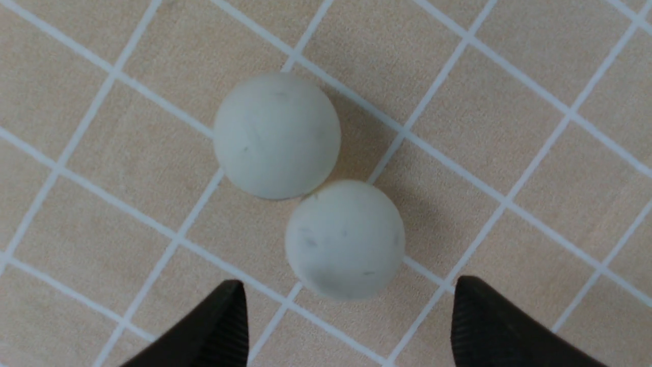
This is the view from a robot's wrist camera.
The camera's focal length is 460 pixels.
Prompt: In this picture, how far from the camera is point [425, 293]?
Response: 7.1 inches

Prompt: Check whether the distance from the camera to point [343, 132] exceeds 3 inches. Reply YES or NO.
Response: YES

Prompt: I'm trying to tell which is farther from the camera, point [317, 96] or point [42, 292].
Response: point [42, 292]

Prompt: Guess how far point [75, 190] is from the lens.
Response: 6.5 inches

